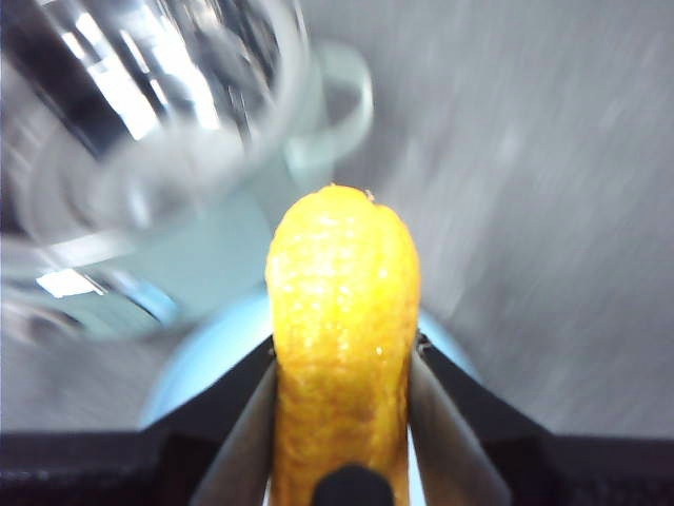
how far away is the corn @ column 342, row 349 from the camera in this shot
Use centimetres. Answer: Its depth is about 10.2 centimetres.
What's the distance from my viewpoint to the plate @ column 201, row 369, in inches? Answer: The plate @ column 201, row 369 sits about 11.8 inches away.
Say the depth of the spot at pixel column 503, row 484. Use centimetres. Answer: Roughly 7.0 centimetres.
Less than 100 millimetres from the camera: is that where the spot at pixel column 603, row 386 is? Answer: no
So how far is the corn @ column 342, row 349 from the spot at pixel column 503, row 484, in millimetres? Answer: 42 millimetres
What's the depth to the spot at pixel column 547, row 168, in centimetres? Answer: Looks like 36.0 centimetres.
